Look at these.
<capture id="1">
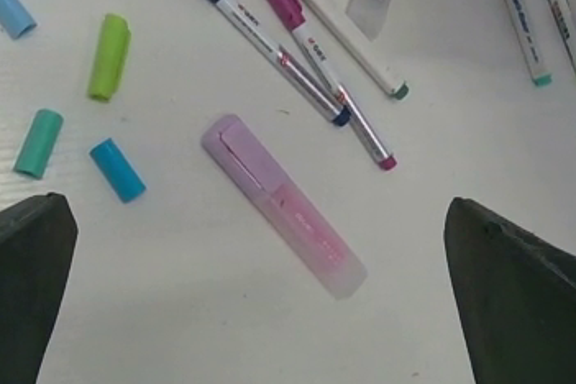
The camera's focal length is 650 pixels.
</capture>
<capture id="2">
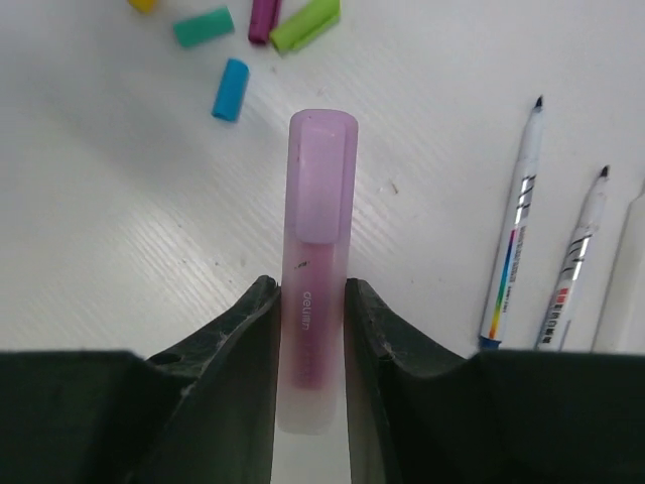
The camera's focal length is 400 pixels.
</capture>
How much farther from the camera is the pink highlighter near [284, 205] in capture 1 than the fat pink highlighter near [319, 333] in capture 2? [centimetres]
19.5 cm
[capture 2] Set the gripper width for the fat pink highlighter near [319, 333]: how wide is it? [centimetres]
Around 2.2 cm
